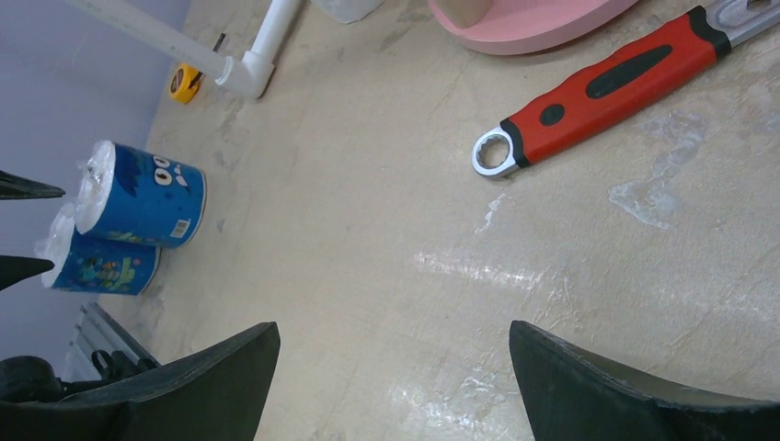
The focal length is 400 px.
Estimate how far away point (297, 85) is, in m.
0.422
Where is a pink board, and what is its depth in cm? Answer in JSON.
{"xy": [523, 27], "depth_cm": 23.1}
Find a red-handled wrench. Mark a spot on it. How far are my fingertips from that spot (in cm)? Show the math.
Where the fingertips would meet: pixel (390, 324), depth ≈ 14.6 cm
Red-handled wrench: pixel (654, 64), depth ≈ 19.5 cm
Forward = object depth - fingertip depth = 19.5 - 14.6 = 4.9 cm
Right of the fingertips ≈ 12.9 cm
Down from the fingertips ≈ -11.5 cm
Straight-line distance = √(forward² + right² + down²) = √(4.9² + 12.9² + (-11.5)²) = 18.0 cm
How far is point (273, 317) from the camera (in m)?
0.362
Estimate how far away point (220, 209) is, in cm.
46.7
